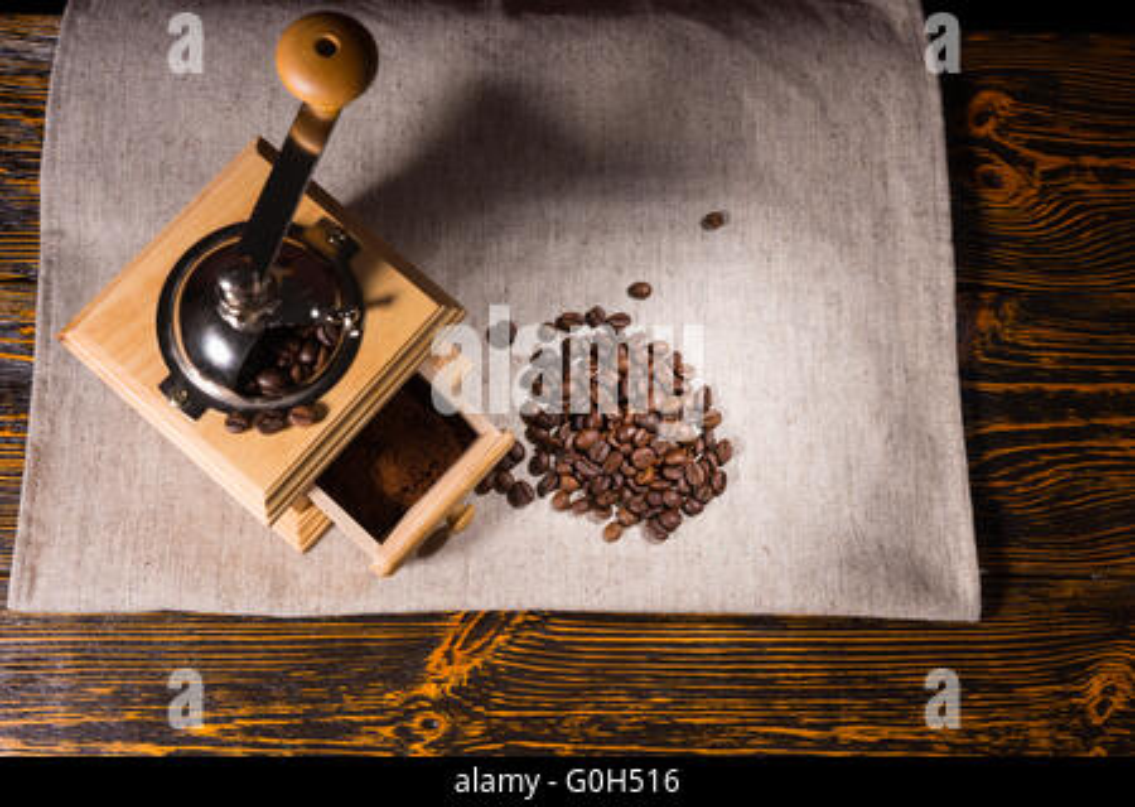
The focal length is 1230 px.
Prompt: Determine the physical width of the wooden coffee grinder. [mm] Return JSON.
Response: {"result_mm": 138}

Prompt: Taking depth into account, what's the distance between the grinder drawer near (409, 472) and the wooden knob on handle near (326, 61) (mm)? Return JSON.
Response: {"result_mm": 204}

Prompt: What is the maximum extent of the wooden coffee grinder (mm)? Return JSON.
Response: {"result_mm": 205}

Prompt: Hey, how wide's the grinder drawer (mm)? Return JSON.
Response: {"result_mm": 74}

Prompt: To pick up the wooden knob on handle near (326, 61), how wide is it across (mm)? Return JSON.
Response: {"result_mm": 32}

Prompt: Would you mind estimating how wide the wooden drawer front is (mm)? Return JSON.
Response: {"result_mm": 78}

